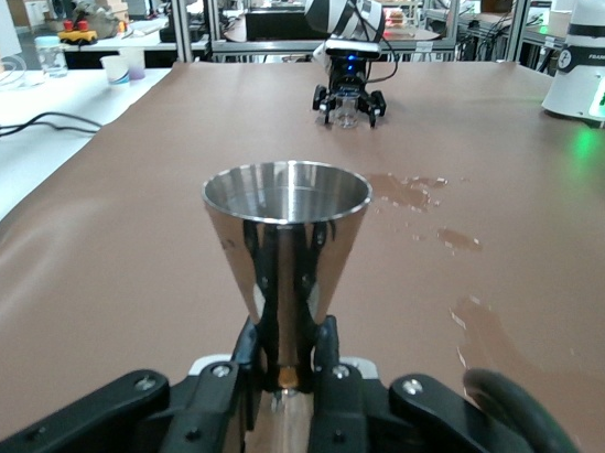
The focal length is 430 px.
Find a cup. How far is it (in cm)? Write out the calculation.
Location: (114, 64)
Edge pixels: (114, 55), (114, 85)
Size in the image = 85 - 55 = 30 px
Actual size ~ 8.0 cm
Distance = focal length * actual size / size in the image = 430 * 8.0 / 30 = 114.7 cm
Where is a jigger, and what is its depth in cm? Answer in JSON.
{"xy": [251, 205], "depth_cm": 13.1}
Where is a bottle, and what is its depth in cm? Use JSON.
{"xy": [47, 45], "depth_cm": 131.2}
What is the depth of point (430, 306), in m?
0.389
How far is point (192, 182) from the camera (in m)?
0.626
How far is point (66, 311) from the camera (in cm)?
38.1
